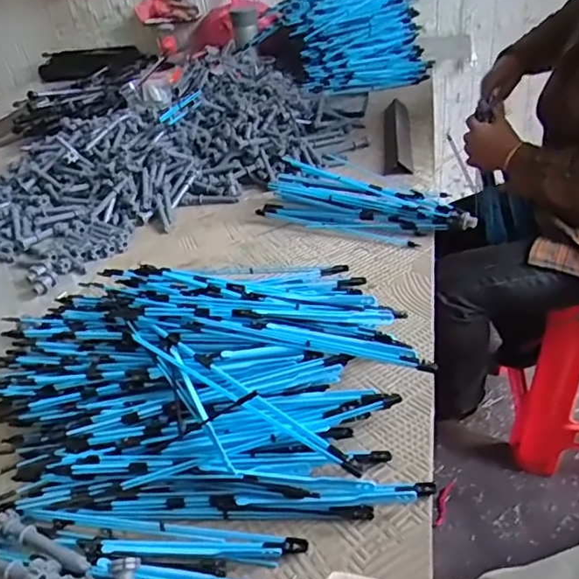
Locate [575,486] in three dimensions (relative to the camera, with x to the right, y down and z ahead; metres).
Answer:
(0.626, 0.431, 1.247)

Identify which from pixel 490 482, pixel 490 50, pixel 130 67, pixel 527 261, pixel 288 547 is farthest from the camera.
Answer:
pixel 130 67

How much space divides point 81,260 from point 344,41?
0.83 metres

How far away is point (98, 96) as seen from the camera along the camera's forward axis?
121.4 cm

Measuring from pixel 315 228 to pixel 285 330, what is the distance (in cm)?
30.7

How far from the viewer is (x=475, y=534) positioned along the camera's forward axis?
1.19 m

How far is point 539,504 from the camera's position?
4.009 ft

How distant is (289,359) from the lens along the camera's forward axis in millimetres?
539

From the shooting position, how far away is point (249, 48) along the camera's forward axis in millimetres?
1390

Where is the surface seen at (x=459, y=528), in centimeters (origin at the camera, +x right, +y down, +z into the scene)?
(35.7, 50.3, 119.9)

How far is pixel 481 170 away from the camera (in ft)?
3.36

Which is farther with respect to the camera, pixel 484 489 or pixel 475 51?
pixel 475 51

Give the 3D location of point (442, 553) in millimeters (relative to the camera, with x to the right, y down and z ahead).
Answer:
(310, 533, 1153)

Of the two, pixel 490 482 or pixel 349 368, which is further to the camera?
pixel 490 482

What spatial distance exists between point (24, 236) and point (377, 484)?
2.246 feet

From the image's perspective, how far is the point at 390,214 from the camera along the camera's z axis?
2.603 feet

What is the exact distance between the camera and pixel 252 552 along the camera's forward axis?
440 millimetres

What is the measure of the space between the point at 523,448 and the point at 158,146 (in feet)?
3.38

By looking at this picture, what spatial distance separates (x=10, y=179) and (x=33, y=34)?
89.1cm

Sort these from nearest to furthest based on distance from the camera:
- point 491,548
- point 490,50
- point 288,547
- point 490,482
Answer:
point 288,547 → point 491,548 → point 490,482 → point 490,50

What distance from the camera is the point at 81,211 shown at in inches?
36.54

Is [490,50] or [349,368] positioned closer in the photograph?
[349,368]

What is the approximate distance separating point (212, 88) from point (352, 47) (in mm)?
340
